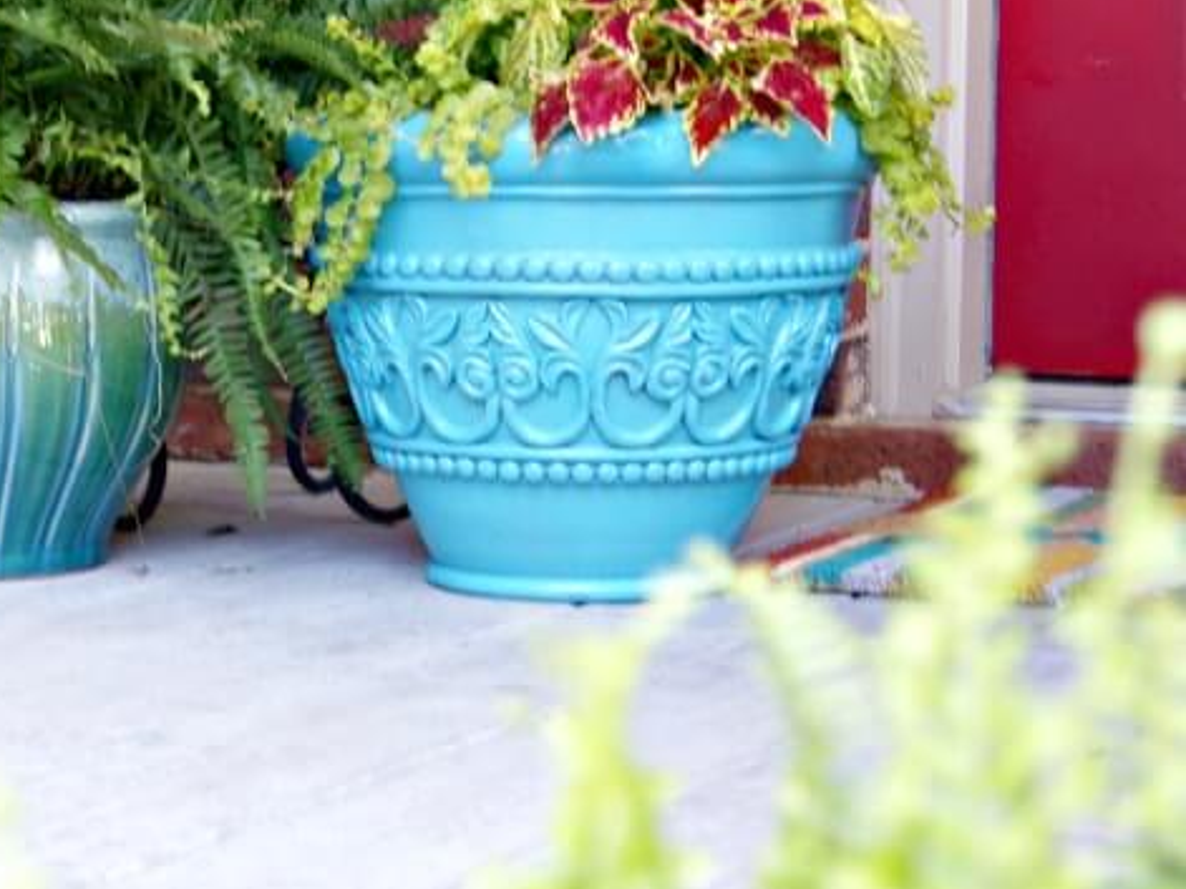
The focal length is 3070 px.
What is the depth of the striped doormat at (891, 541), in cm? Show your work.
Edges: (764, 563), (1105, 511)
Real span ≈ 28.8 cm
Apparent span = √((1105 − 764)² + (563 − 511)²) = 345 px
Depth = focal length × real span ÷ apparent span = 3070 × 28.8 ÷ 345 = 256.3 cm
